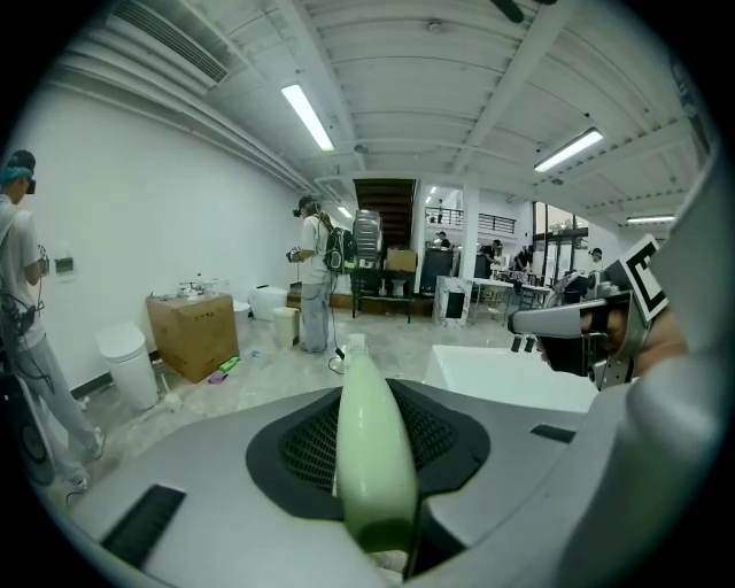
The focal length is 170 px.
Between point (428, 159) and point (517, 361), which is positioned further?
point (428, 159)

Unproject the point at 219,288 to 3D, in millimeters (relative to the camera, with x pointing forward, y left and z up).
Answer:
(1726, 1778, 66)

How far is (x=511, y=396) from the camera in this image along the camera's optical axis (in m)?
0.653

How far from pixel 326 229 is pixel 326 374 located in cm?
129.7

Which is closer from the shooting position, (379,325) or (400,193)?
(379,325)

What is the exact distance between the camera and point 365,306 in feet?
10.563

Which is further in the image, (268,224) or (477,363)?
(268,224)

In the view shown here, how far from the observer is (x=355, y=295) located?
2878mm

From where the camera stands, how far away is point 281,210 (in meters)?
2.976

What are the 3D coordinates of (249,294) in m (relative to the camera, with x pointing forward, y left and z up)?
(2.404, 1.831, -0.005)

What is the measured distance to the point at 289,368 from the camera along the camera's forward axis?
1.434 meters

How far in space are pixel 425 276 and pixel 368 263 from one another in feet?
3.782

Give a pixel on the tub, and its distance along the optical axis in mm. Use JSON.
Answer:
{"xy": [505, 373], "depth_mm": 700}

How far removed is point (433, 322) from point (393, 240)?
8.270 ft

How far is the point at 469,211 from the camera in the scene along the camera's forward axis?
271.2 centimetres

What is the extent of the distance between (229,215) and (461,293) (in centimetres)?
354.8

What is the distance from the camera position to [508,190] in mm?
2531

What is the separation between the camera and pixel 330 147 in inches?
73.25
